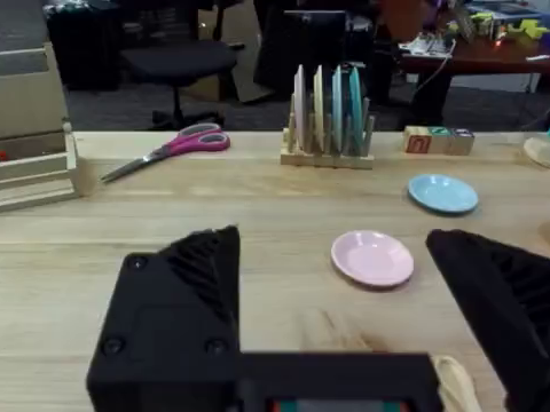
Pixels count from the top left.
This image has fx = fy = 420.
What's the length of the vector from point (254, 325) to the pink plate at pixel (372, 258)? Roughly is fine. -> About 6 in.
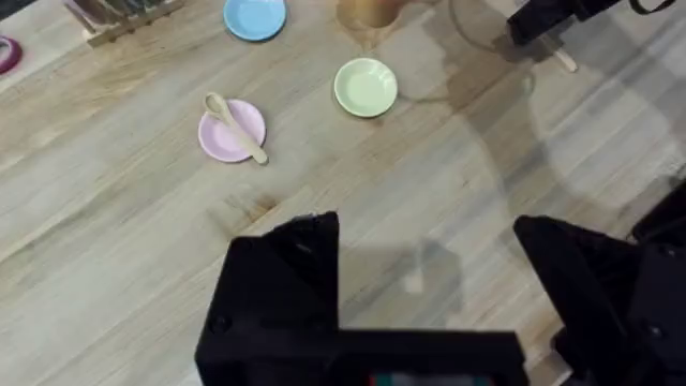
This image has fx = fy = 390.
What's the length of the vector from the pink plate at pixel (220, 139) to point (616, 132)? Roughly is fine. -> About 20 in.
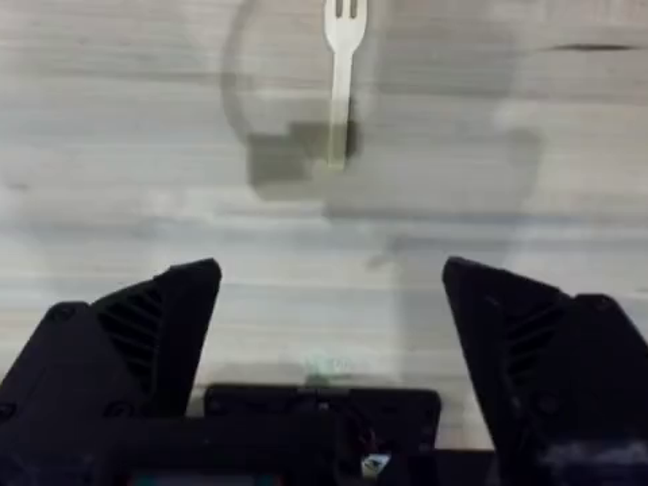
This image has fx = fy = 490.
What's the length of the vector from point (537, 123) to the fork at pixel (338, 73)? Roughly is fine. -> About 5 in.
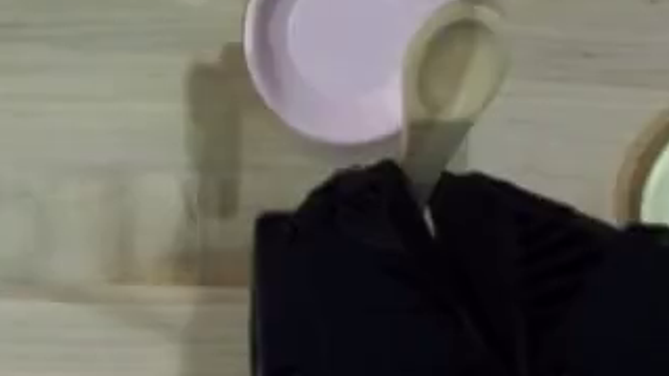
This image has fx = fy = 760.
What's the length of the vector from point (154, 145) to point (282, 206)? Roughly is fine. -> About 2 in.
